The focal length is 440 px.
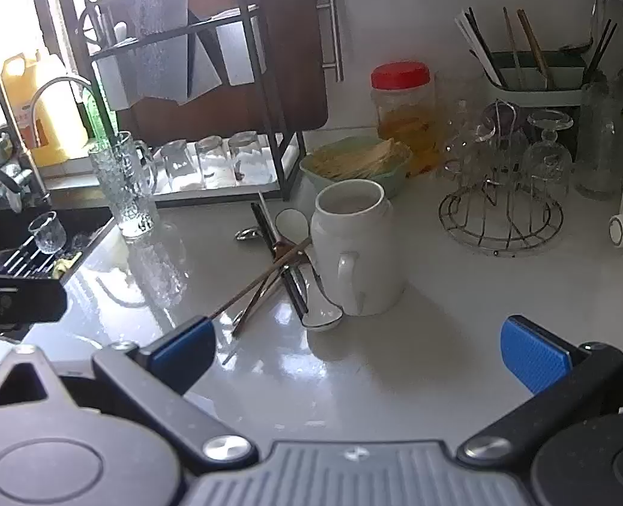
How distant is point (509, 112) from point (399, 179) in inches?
7.42

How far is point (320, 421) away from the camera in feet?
1.258

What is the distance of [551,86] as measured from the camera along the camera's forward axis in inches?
22.06

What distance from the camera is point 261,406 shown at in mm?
408

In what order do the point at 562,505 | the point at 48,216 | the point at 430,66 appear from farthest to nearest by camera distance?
the point at 48,216 > the point at 430,66 > the point at 562,505

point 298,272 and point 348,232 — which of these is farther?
point 298,272

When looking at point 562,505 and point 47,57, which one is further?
point 47,57

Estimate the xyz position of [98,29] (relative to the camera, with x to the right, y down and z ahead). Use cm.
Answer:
(-36.2, -35.3, 60.1)

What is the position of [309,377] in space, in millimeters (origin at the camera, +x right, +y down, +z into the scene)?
(-3, 123, 427)

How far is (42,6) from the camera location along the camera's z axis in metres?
0.845

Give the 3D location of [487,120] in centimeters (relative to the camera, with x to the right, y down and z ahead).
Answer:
(22.4, -16.9, 51.8)

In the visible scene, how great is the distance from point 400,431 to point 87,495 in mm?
352

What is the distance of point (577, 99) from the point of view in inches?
21.43

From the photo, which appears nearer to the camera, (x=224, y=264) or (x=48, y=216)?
(x=224, y=264)

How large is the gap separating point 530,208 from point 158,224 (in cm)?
59.3

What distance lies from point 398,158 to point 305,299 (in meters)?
0.240

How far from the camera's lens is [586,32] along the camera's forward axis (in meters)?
0.571

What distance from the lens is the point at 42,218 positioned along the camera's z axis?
0.815 metres

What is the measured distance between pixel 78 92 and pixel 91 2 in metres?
0.504

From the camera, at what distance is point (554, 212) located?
54.4cm

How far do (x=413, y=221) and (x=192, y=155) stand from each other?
0.423 m

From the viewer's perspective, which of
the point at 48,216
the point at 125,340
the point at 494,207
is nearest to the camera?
the point at 125,340

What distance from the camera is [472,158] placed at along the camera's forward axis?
54.3cm
